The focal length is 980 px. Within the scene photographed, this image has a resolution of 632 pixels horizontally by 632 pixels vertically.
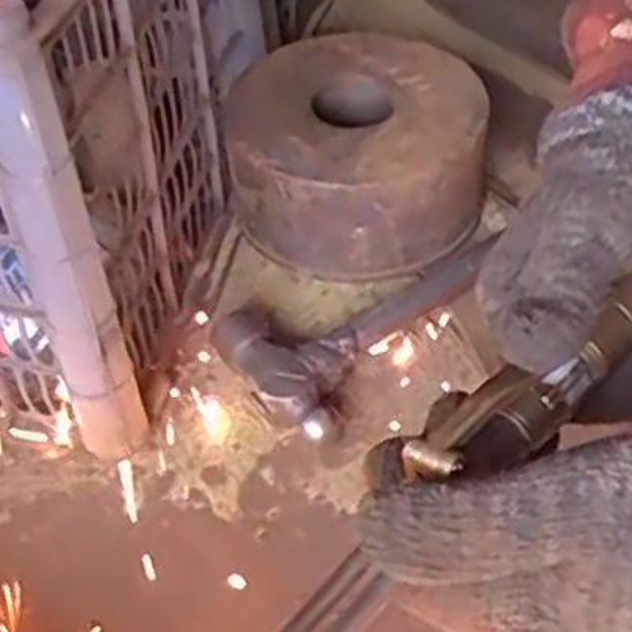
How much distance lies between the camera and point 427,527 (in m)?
0.291

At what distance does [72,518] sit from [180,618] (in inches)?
3.34

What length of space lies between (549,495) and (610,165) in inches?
5.81

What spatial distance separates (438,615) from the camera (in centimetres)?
31.1

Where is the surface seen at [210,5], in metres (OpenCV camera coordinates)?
(-0.063, -0.185, 0.583)

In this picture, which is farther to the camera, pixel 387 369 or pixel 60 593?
pixel 387 369

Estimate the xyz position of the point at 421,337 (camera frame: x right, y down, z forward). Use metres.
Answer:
(0.063, 0.013, 0.585)

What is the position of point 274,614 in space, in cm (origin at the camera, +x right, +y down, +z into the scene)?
(-2.0, 14.4, 47.1)

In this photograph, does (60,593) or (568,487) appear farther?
(60,593)

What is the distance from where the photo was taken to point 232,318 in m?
0.566

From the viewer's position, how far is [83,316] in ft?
1.465

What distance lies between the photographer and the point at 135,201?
20.01 inches

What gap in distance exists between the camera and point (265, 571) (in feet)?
1.579

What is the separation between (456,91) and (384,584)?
0.390m

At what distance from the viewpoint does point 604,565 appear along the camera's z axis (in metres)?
0.271

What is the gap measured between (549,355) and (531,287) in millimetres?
31

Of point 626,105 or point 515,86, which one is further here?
point 515,86

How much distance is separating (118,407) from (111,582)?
8.6 centimetres

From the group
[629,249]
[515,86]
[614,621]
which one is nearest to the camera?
[614,621]

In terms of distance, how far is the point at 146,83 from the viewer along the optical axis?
1.602 ft

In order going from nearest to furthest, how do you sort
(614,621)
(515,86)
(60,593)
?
(614,621) → (60,593) → (515,86)

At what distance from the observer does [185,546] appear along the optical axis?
19.24 inches

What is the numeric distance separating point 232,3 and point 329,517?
324mm
